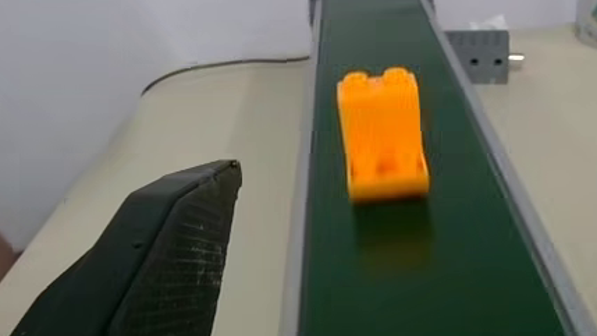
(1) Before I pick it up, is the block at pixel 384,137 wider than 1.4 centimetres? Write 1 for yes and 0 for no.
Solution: 1
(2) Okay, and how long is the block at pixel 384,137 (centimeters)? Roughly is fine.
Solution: 5 centimetres
